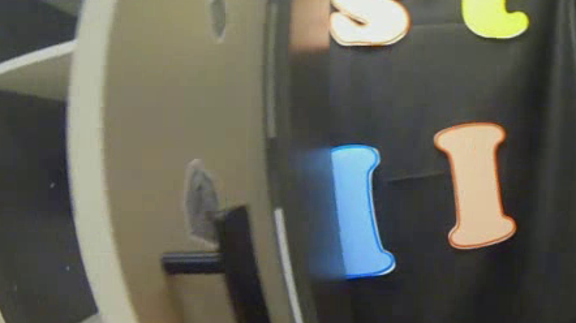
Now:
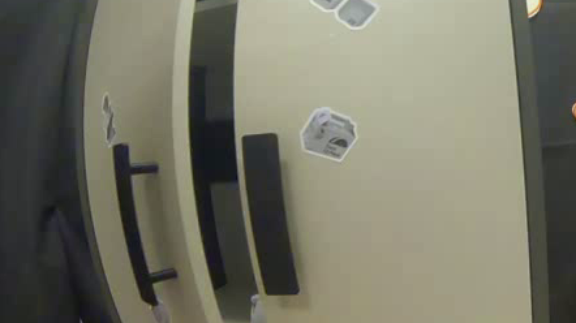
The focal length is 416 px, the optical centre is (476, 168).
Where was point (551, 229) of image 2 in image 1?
[405, 263]
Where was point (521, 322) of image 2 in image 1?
out of view
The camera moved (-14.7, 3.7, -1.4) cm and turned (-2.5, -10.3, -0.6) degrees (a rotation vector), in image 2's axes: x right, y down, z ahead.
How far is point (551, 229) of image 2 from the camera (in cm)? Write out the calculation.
Match in image 1: (405, 263)
Lens distortion: too large to triangulate
Depth by eye ≈ 84.9 cm
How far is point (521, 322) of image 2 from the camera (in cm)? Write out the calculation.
Match in image 1: out of view, so can't triangulate
Depth by eye ≈ 35.9 cm
